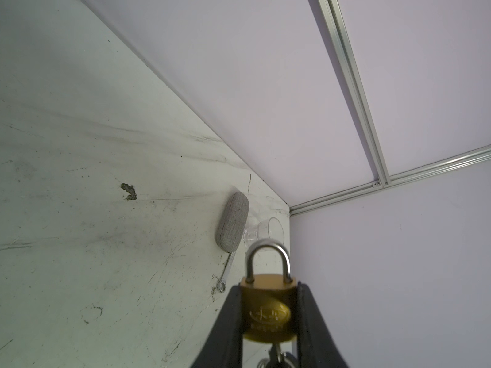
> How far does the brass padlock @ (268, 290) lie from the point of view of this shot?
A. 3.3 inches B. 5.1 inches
A. 3.3 inches
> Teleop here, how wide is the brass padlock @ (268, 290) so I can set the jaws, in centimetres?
2.3 centimetres
